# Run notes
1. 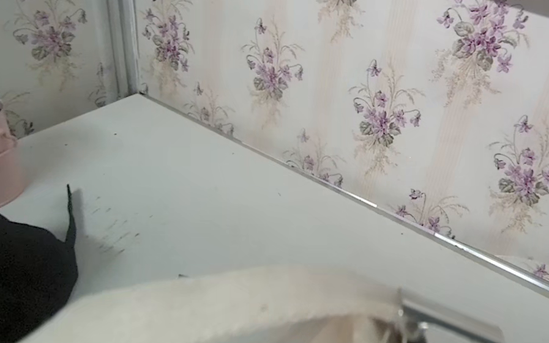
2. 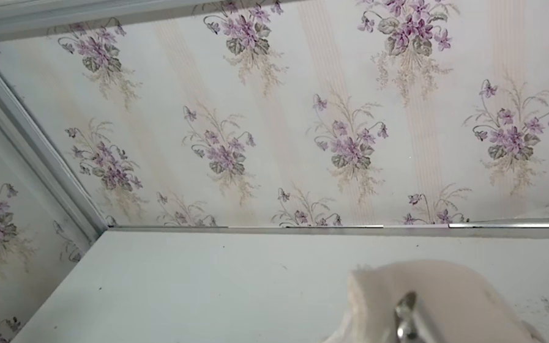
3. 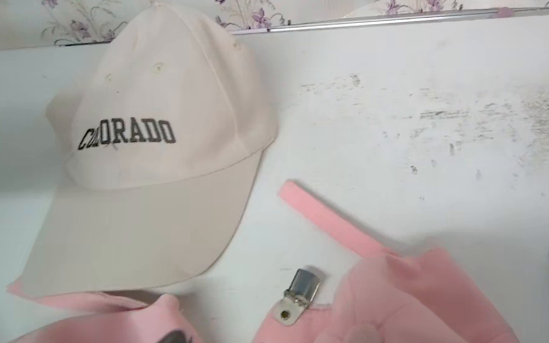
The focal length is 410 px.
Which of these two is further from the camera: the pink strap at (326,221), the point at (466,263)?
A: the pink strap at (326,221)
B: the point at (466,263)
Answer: A
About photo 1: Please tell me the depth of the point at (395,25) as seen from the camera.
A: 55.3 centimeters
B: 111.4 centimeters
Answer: A
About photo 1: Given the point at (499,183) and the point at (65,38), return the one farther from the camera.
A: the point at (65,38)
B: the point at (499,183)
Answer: A
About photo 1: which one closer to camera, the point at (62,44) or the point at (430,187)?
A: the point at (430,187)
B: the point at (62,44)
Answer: A
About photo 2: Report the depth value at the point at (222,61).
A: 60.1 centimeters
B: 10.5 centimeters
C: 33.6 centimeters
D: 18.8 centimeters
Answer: A
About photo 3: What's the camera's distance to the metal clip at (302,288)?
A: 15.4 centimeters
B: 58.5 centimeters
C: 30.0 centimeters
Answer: C
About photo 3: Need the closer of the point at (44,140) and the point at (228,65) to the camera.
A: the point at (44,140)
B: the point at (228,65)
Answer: B
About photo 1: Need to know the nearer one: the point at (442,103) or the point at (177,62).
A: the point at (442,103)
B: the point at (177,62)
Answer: A
